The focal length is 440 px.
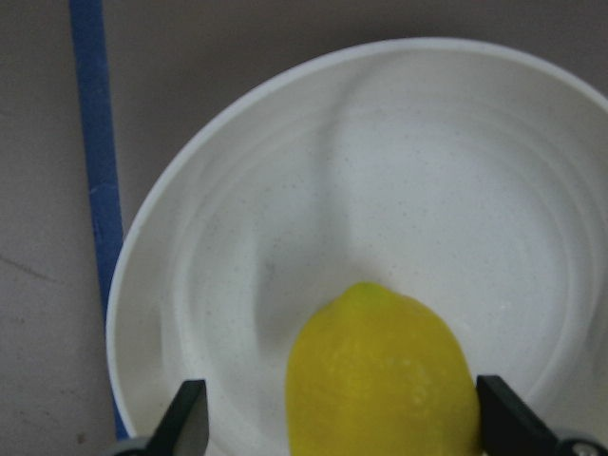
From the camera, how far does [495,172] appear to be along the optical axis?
0.157 metres

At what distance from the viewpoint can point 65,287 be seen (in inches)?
6.31

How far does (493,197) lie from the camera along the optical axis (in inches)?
6.30

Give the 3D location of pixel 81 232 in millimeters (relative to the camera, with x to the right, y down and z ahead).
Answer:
(-79, 1, 155)

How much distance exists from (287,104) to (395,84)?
0.115 ft

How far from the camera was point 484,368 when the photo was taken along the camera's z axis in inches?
7.11

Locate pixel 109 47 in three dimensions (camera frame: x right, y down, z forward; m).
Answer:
(-0.062, -0.057, 0.139)

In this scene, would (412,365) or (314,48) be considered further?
(314,48)

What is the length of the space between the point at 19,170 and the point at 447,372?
0.151 metres

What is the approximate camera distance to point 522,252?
0.549ft

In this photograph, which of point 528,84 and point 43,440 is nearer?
point 528,84

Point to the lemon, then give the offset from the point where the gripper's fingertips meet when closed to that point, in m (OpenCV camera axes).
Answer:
(380,380), offset (0.009, -0.015, -0.036)

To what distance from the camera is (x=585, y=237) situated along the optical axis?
0.163 metres

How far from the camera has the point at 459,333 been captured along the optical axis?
175 mm

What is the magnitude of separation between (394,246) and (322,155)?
0.044 meters

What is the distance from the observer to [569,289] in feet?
0.562

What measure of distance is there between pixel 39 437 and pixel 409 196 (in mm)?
175
